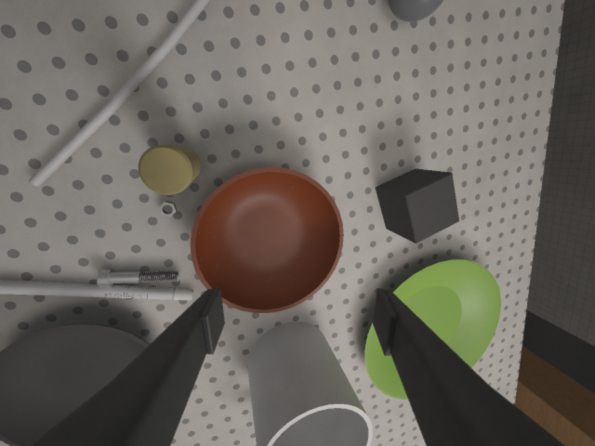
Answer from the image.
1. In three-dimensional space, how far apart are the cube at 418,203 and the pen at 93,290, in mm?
237 mm
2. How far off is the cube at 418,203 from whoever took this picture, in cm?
19.2 cm
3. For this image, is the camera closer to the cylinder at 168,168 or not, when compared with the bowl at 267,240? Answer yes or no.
Yes
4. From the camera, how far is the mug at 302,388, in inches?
6.8 in
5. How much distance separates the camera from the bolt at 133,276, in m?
0.183 m
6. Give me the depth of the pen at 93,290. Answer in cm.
17.9 cm
